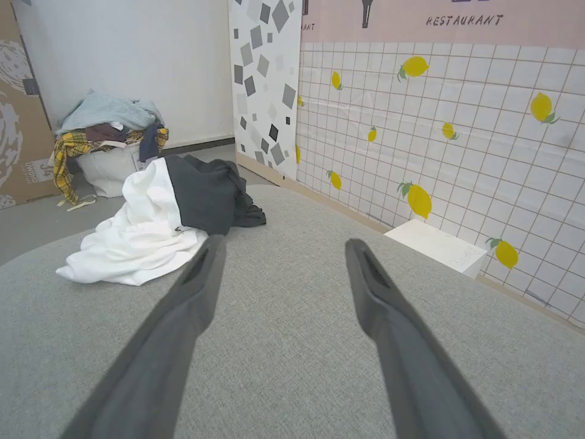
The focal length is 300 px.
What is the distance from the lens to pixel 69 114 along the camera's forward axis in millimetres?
1330

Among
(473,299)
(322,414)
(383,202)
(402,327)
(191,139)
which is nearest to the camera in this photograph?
(402,327)

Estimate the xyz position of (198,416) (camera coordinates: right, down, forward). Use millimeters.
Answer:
(-69, 146, 217)

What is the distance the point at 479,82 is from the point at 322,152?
1.899 feet

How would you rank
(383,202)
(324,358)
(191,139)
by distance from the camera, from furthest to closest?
(191,139) > (383,202) > (324,358)

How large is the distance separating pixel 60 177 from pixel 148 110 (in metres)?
0.488

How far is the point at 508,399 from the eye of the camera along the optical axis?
23.7 cm

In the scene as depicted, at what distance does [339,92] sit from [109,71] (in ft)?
4.177

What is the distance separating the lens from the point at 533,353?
28.0 cm

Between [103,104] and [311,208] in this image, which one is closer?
[311,208]

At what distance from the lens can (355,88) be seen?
3.282 ft

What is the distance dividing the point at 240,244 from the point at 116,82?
1645mm

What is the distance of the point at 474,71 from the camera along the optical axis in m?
0.730

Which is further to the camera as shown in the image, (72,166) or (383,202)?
(72,166)

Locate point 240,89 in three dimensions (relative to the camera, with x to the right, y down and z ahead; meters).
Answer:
(-0.264, -0.661, 1.511)

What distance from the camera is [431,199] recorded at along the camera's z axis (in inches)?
35.94

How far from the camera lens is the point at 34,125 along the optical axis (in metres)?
1.221

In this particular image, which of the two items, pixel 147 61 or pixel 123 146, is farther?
pixel 147 61

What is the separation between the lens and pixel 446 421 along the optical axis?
5.6cm

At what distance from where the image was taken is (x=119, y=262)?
0.342m

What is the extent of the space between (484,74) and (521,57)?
75 mm

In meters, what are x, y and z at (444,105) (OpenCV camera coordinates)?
(0.397, -0.297, 0.805)

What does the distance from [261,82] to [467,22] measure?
86.6 cm
